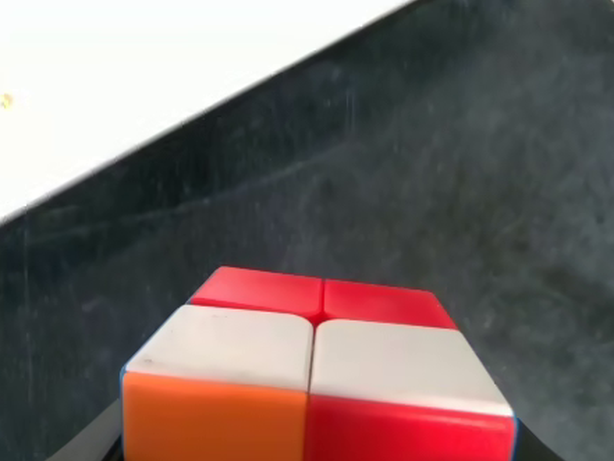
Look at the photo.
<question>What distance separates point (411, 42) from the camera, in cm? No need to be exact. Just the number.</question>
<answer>39</answer>
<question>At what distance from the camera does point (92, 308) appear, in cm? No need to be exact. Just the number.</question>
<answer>34</answer>
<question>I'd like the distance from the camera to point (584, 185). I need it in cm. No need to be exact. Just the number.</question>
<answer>35</answer>
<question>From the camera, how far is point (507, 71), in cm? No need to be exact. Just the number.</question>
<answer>38</answer>
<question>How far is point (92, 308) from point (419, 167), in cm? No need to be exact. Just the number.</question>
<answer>28</answer>
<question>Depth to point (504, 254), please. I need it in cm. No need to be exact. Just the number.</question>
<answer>35</answer>
